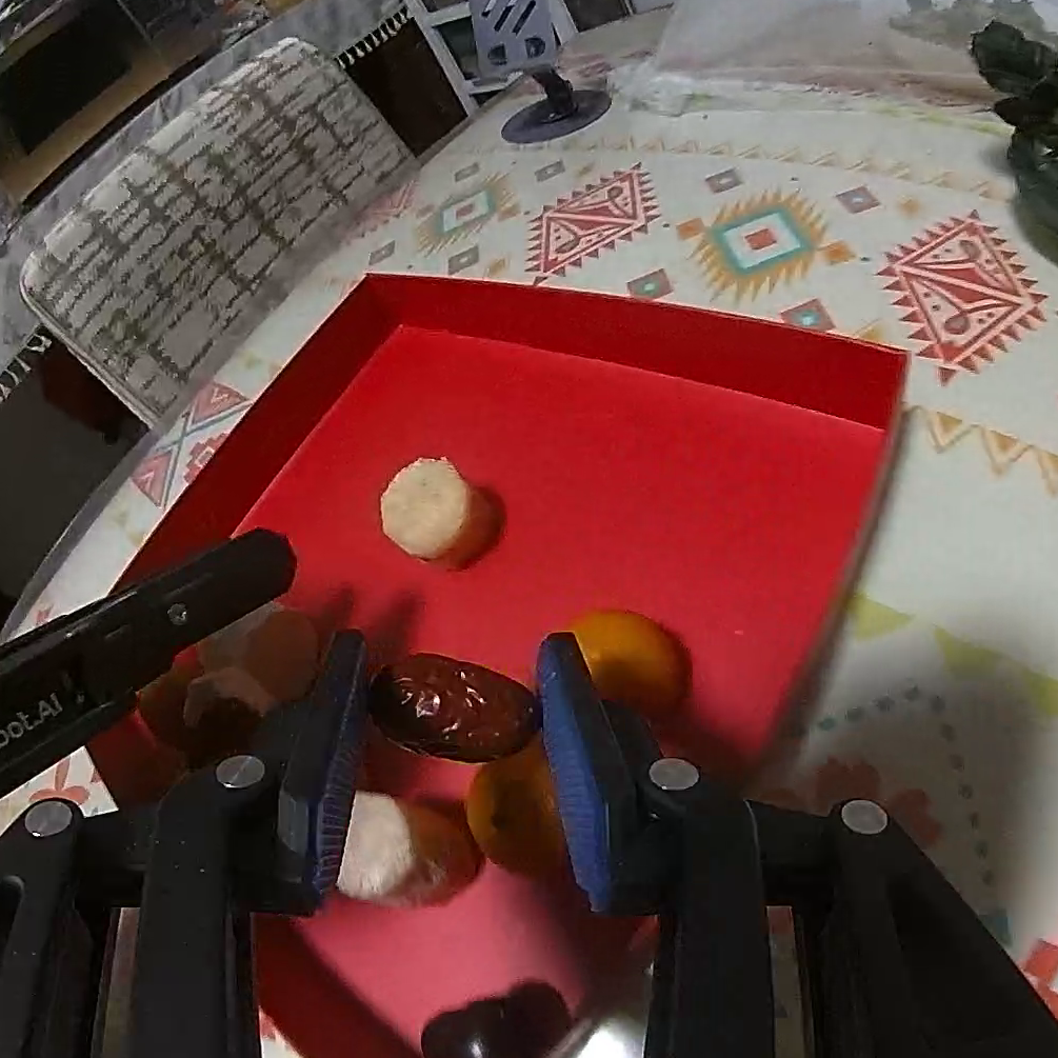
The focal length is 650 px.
<question>How far from the camera would you say the brown date is?</question>
<answer>About 105 millimeters.</answer>
<question>Set the gripper width for the banana slice: how wide is it?</question>
<answer>About 38 millimeters.</answer>
<question>Who's closer to the camera, the dark fruit or the banana slice?</question>
<answer>The dark fruit.</answer>
<question>What distance separates the orange from the camera?</question>
<answer>About 141 millimeters.</answer>
